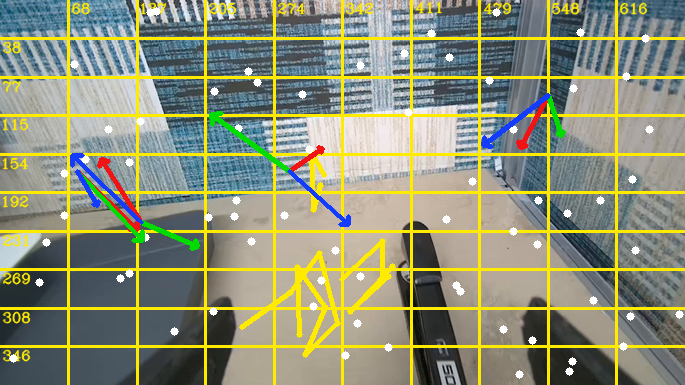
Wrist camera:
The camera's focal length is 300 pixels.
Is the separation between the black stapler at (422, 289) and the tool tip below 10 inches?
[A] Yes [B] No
A

